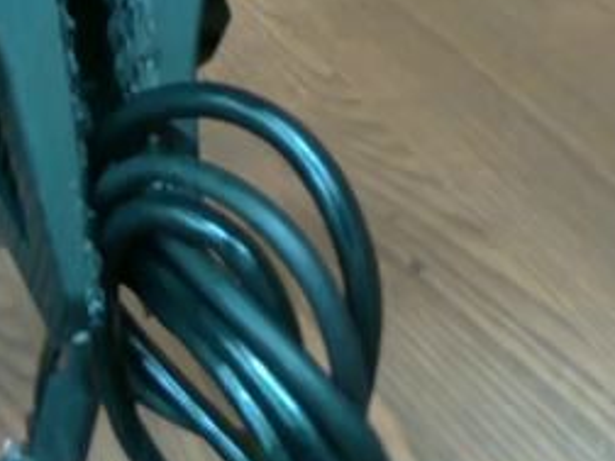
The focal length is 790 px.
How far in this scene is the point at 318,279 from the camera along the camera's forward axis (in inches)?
3.46

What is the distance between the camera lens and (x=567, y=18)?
2.038 feet

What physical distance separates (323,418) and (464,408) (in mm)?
381

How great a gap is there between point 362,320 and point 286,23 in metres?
0.593

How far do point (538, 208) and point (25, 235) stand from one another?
17.62 inches

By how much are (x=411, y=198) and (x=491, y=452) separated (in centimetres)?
17.7

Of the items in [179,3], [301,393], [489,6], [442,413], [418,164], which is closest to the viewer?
[301,393]

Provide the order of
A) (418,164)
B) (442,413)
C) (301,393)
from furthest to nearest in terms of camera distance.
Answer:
(418,164)
(442,413)
(301,393)

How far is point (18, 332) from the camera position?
0.503 meters

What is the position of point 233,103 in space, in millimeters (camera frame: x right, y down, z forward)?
(-9, -16, 99)

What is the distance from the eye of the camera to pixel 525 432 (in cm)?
43.3

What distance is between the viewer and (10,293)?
0.521 m

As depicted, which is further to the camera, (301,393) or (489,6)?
(489,6)

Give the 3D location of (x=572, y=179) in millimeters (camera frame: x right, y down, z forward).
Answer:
(176, -34, 529)

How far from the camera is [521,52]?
23.78 inches

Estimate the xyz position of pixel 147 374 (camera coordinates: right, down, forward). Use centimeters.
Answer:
(-2.2, 1.9, 10.7)

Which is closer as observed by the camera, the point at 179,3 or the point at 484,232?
the point at 179,3

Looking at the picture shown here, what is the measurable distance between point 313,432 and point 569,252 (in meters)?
0.445

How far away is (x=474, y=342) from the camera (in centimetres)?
46.8

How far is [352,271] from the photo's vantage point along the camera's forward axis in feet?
0.293

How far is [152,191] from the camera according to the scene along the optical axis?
0.100 metres

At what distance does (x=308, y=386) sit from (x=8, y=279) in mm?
490

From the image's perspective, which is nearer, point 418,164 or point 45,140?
point 45,140
